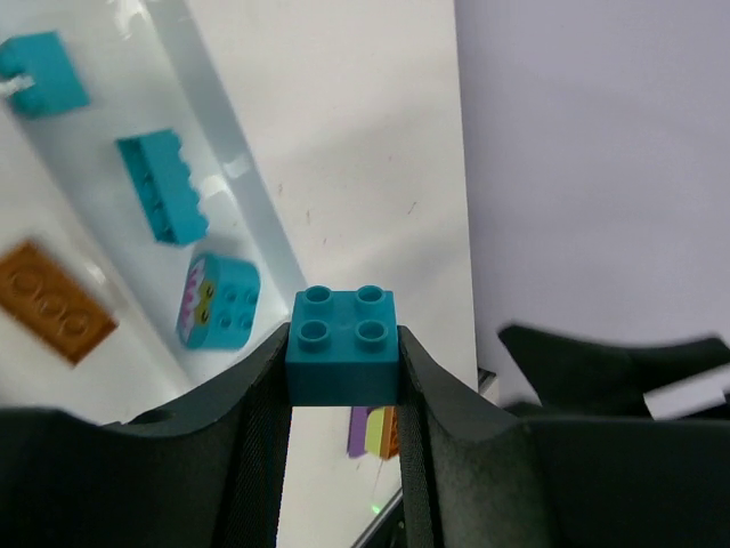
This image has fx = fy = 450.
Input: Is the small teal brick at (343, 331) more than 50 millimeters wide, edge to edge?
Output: No
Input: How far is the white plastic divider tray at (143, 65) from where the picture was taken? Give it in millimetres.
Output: 250
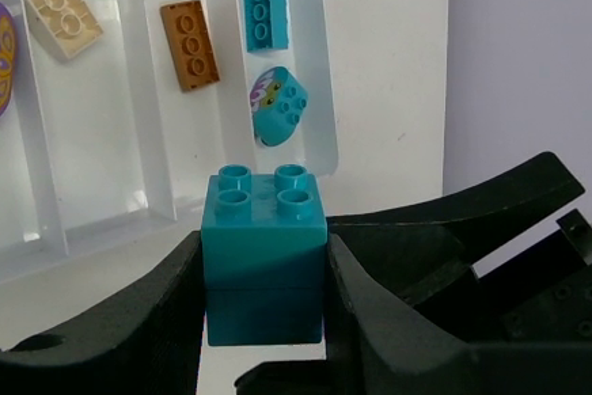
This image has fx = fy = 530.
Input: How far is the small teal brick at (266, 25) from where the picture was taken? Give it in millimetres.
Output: 444
